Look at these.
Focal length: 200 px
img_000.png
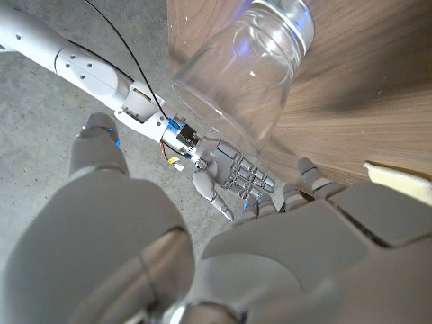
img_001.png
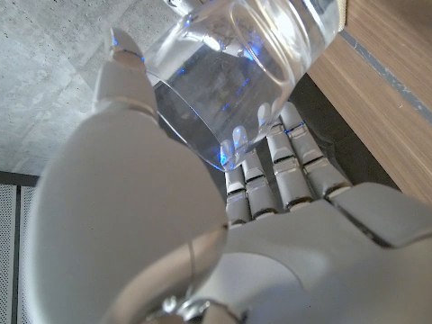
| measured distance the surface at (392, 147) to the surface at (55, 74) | 1263 millimetres. |
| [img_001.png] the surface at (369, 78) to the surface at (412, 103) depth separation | 60 millimetres. |
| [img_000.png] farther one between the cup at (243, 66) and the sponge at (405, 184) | The sponge. |
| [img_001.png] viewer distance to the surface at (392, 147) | 333 millimetres. |
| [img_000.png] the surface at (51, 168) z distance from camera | 842 millimetres. |
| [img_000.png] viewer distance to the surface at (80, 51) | 395 millimetres. |
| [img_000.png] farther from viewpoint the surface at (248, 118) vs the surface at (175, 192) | The surface at (175, 192). |
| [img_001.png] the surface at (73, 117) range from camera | 1174 millimetres. |
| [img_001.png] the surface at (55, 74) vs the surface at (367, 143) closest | The surface at (367, 143). |
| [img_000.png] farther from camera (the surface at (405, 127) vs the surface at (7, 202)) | The surface at (7, 202). |
